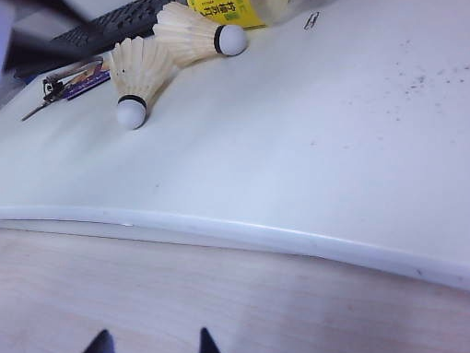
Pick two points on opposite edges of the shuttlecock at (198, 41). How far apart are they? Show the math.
Real size ~ 8.0 cm
Opposite edges: (155, 25), (232, 55)
Size in the image = sqrt((232 - 155)**2 + (55 - 25)**2) = 83 px
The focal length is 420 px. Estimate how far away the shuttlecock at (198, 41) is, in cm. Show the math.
Depth = focal length * real size / size in the image = 420 * 8.0 / 83 = 40.5 cm
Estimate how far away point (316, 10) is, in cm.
38.0
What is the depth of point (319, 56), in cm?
31.7
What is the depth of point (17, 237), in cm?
46.1
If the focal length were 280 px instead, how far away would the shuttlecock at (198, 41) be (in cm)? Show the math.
Depth = focal length * real size / size in the image = 280 * 8.0 / 83 = 27.0 cm
